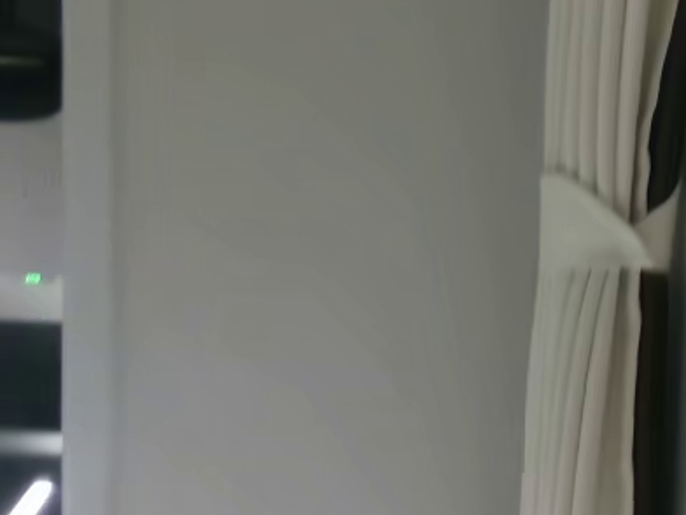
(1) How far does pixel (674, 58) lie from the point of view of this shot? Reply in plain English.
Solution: The distance between the lens and pixel (674, 58) is 107.7 centimetres.
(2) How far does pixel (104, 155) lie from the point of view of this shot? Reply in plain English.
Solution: The distance between the lens and pixel (104, 155) is 145.2 centimetres.
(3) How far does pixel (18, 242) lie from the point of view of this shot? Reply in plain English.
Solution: The distance between the lens and pixel (18, 242) is 389.4 centimetres.
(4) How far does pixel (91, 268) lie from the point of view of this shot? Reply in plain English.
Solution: The distance between the lens and pixel (91, 268) is 147.5 centimetres.
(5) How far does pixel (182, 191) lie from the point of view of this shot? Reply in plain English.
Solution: The distance between the lens and pixel (182, 191) is 144.8 centimetres.
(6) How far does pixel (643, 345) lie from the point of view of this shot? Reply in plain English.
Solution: The distance between the lens and pixel (643, 345) is 116.3 centimetres.
